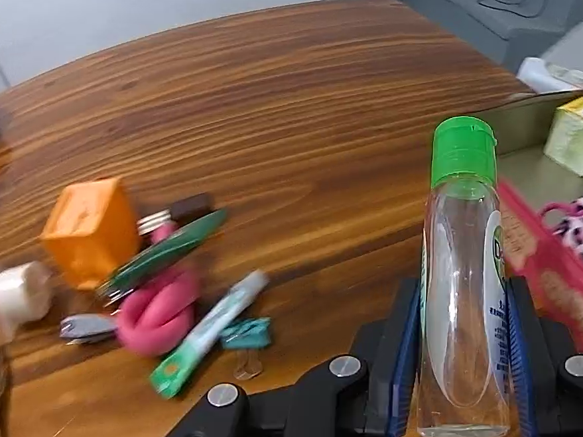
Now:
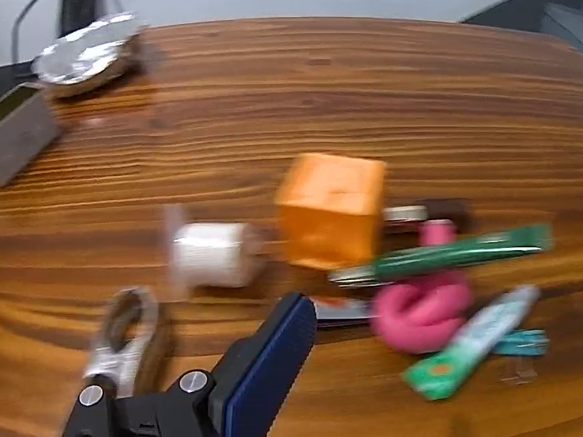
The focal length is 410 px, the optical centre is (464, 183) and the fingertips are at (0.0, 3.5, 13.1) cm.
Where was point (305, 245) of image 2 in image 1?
[75, 270]
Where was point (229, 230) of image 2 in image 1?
[20, 272]
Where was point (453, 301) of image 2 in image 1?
[173, 300]
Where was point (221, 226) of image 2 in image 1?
[15, 270]
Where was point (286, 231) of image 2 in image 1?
[61, 261]
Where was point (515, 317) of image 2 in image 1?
[236, 307]
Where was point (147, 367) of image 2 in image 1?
out of view
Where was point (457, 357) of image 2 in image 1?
[184, 355]
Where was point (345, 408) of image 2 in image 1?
[111, 413]
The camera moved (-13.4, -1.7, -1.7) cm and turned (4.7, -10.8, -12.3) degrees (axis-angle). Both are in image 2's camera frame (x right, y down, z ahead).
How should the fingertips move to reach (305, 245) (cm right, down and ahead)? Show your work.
Match in image 1: (75, 270)
Lens distortion: too large to triangulate
Depth ≈ 23.8 cm
Right of the camera ≈ -9.8 cm
Down from the camera ≈ 3.8 cm
Offset = (right, down, depth) − fingertips = (-9.8, 3.8, 23.8) − (0.0, 3.5, 13.1) = (-9.8, 0.3, 10.7) cm
Between the fingers? no
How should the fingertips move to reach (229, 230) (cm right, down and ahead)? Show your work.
Match in image 1: (20, 272)
Lens distortion: too large to triangulate
Depth ≈ 21.1 cm
Right of the camera ≈ -13.7 cm
Down from the camera ≈ 2.7 cm
Offset = (right, down, depth) − fingertips = (-13.7, 2.7, 21.1) − (0.0, 3.5, 13.1) = (-13.7, -0.8, 8.0) cm
Between the fingers? no
